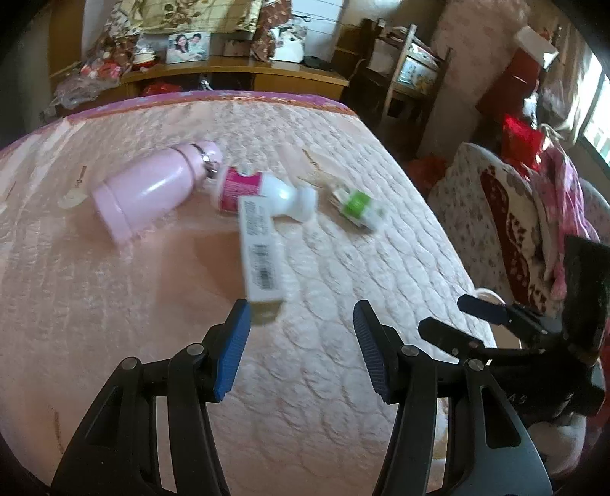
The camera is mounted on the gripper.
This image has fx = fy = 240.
The pink label at pixel 241,184 sits 8.8 in from the camera.
Of the pink flask at pixel 152,190 and the patterned cushion at pixel 495,213, the one sitting further away is the patterned cushion.
In camera coordinates, the pink quilted bed at pixel 343,267 has a depth of 9.8 in.
Along the camera's viewing axis, point 124,157 is 11.2 in out.
Relative to the camera, the wooden shelf at pixel 236,67 sits at a depth of 36.3 in.
The white cardboard box at pixel 263,251 lies at roughly 6.9 in from the camera.
